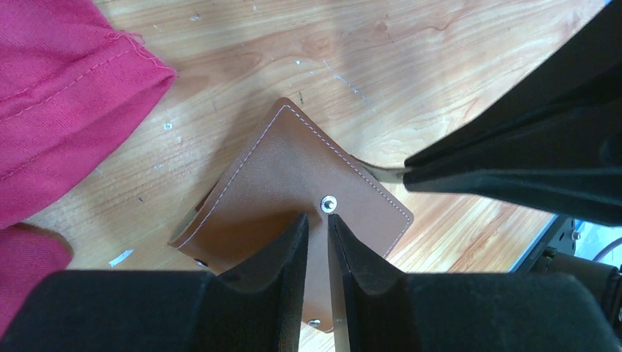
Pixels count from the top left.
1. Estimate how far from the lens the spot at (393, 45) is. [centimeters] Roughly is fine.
19 cm.
